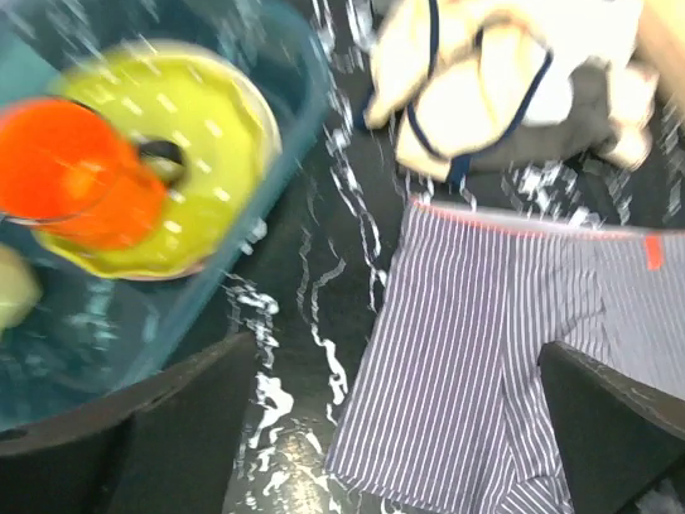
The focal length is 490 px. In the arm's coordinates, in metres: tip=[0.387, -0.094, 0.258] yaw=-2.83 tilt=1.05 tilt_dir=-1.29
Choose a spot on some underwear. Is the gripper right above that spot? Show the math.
Underwear: pixel (444, 432)
Spot straight below the gripper: (385, 367)
Error right in the picture ≈ 0.048 m
Error up in the picture ≈ -0.052 m
Picture right, in the arm's axes = (cos(yaw), sin(yaw)) = (cos(-2.83), sin(-2.83)) = (-0.952, -0.307)
Picture up, in the arm's axes = (-sin(yaw), cos(yaw)) = (0.307, -0.952)
Move = error right · picture right + error up · picture up = 0.048 · (-0.952, -0.307) + (-0.052) · (0.307, -0.952) = (-0.062, 0.035) m
Goal = tip + move = (0.387, -0.094) + (-0.062, 0.035) = (0.325, -0.059) m
Distance to move = √((-0.062)² + 0.035²) = 0.071 m
Lined up (within 0.02 m)? 0.071 ≥ 0.02, so no
